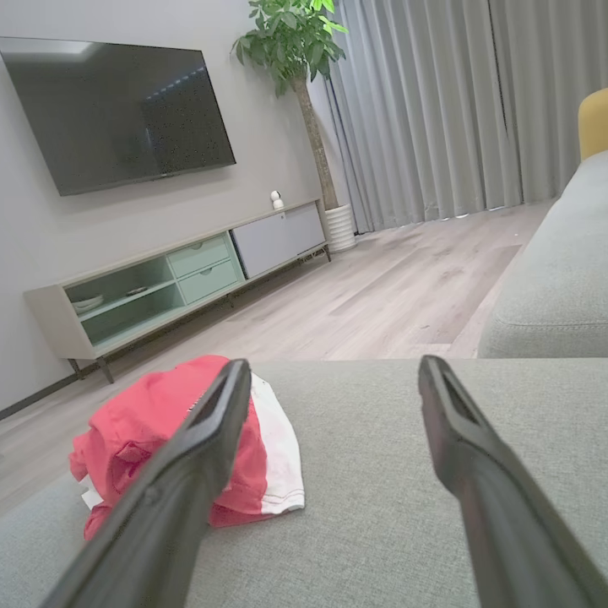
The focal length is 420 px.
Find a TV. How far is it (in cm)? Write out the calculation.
Position in the image: (120, 106)
Endpoints: (104, 43), (131, 182)
Span in pixels = √((131 - 104)² + (182 - 43)²) = 142 px
Physical span ≈ 74.2 cm
Depth = focal length × physical span / span in pixels = 420 × 74.2 / 142 = 219.5 cm
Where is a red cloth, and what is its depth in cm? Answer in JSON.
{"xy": [135, 423], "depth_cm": 30.8}
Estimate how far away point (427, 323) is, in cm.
157.2
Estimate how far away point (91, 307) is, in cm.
195.6
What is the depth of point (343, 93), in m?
3.798
